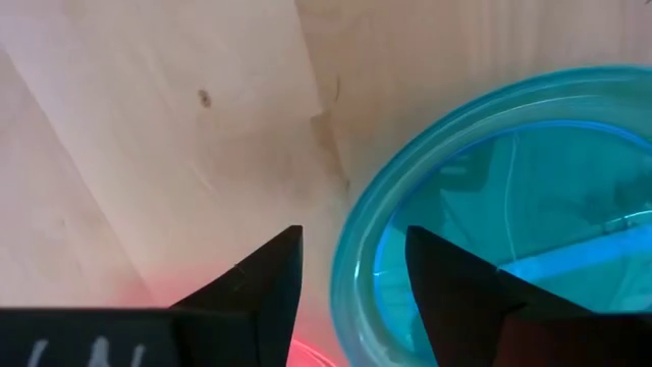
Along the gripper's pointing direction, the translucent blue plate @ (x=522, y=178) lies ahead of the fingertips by 17 millimeters.
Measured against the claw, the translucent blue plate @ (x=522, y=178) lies right.
